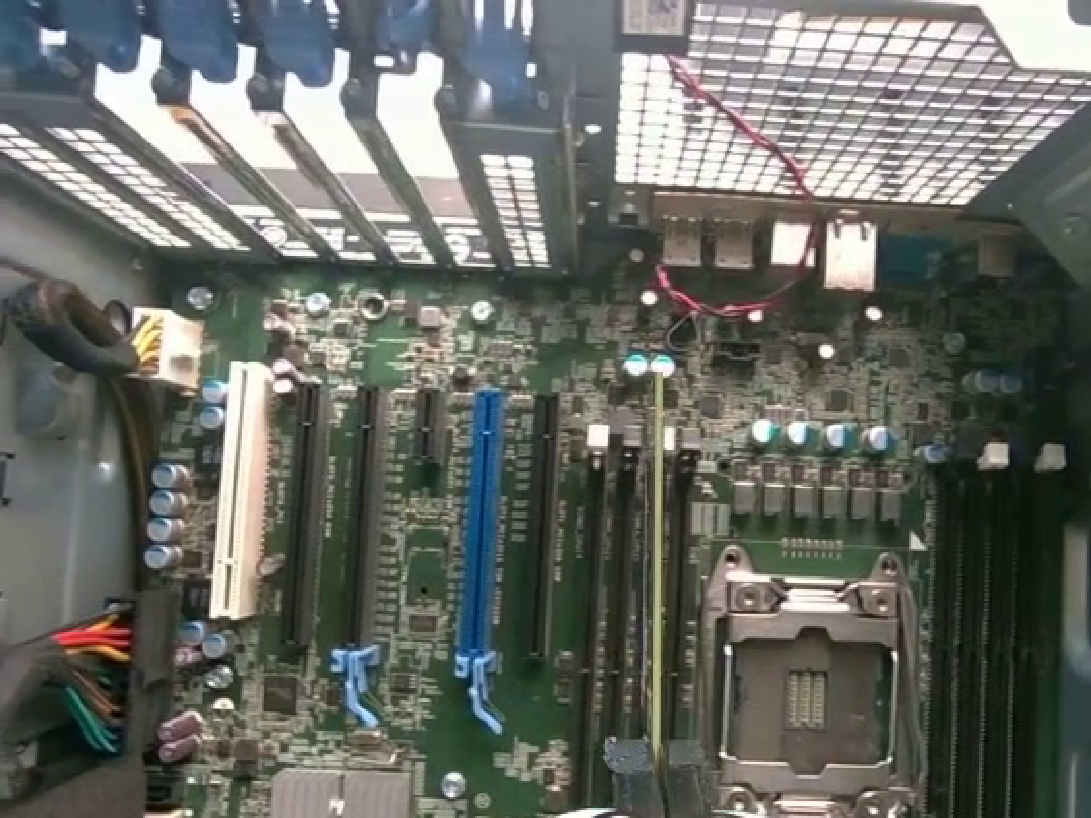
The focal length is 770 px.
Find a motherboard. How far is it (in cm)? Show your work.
Location: (411, 504)
Edges: (181, 600), (1026, 590)
Size in pixels = sqrt((1026 - 181)^2 + (600 - 590)^2) = 845 px
True size: about 29.7 cm
Distance from the camera = focal length * true size / size in pixels = 770 * 29.7 / 845 = 27.1 cm
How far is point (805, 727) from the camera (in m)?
0.265
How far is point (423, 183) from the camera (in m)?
0.201
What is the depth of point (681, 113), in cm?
19.5
